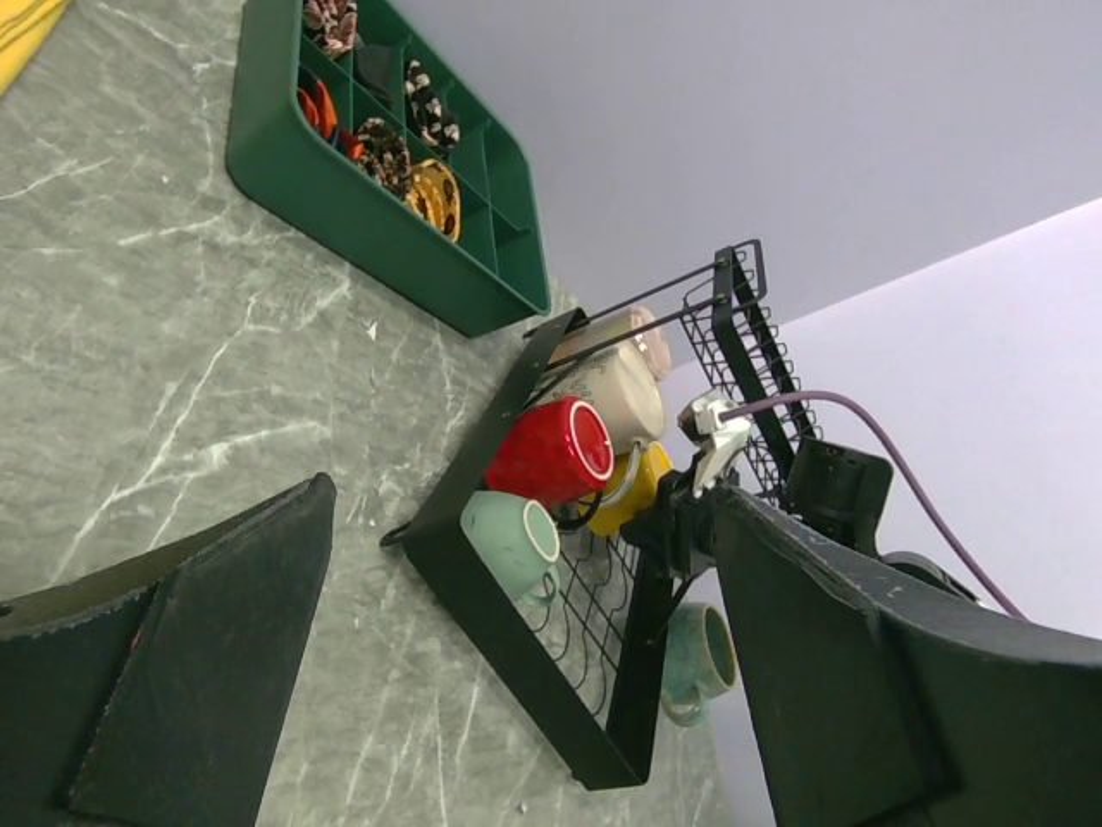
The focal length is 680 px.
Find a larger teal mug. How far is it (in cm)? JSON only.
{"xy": [698, 655], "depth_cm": 69.9}
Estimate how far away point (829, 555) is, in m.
0.100
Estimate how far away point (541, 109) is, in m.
0.727
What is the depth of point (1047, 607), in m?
0.746
